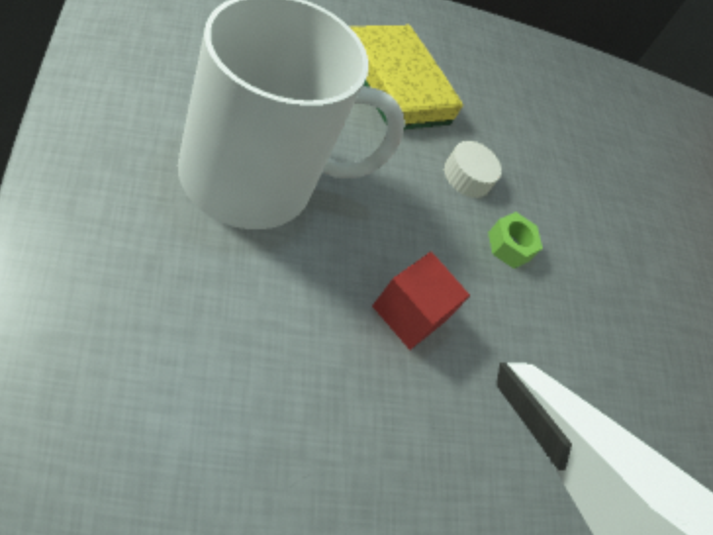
Depth reading at the block at (x=420, y=300), in centimeters? Round it. Tell me briefly. 40 centimeters, roughly.
Depth reading at the mug at (x=263, y=136), in centimeters? Round it. Answer in a sentence. The camera is 35 centimeters from the mug at (x=263, y=136).
Depth of the cap at (x=473, y=169) from the viewer, in centimeters? Round it. Tell me briefly. Depth: 49 centimeters.
between the nut at (x=520, y=234) and the spot at pixel (x=40, y=87) which is further from camera
Answer in a sentence. The nut at (x=520, y=234) is farther.
The spot at pixel (x=398, y=512): less than 60 centimeters from camera? Answer yes or no. yes
Does the sponge at (x=408, y=75) lie beyond 80 centimeters of the camera? Answer yes or no. no
For this image, is the camera closer to the spot at pixel (x=304, y=191) or not, when compared with the spot at pixel (x=418, y=210)? Answer yes or no. yes
What's the range from the camera to the spot at pixel (x=357, y=224), in centimeters? Round it. Tell me briefly. 46 centimeters or so.
